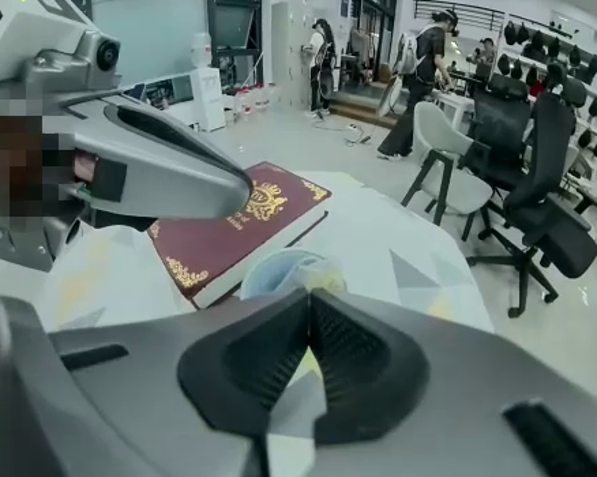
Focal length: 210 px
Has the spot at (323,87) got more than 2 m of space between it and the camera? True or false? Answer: True
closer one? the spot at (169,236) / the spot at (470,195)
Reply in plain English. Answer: Looking at the spot at (169,236) and the spot at (470,195), what sits nearer the lens is the spot at (169,236).
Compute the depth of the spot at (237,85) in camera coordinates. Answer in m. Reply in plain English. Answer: The spot at (237,85) sits 3.085 m from the camera.
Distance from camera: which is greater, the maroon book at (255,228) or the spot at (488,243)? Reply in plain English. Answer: Of the maroon book at (255,228) and the spot at (488,243), the more remote from the camera is the spot at (488,243).
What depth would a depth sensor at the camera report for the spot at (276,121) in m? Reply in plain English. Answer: In this image, the depth of the spot at (276,121) is roughly 2.702 m.
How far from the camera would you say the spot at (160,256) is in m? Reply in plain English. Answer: The distance from the camera to the spot at (160,256) is 0.207 m.
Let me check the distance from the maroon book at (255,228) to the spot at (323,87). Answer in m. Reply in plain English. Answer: The estimated distance from the spot at (323,87) to the maroon book at (255,228) is 3.157 m.
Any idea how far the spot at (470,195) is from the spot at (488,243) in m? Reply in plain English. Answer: The real-world distance between the spot at (470,195) and the spot at (488,243) is approximately 0.647 m.
